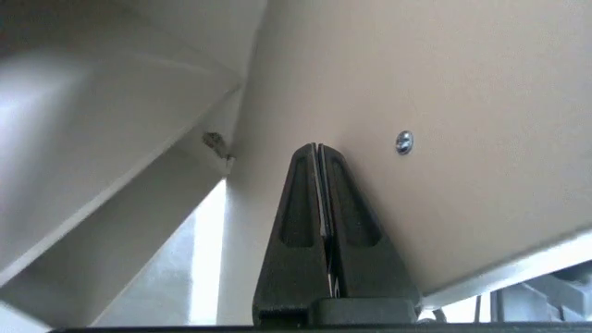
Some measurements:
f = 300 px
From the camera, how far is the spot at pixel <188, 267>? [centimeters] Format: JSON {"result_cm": 73.3}
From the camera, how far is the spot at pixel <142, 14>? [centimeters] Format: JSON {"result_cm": 46.9}
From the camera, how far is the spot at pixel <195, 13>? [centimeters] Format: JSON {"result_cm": 45.3}
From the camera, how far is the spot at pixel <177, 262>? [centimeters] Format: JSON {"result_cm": 71.7}
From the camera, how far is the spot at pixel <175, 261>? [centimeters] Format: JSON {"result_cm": 71.4}
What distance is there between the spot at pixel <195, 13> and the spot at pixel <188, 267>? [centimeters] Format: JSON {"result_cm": 56.2}
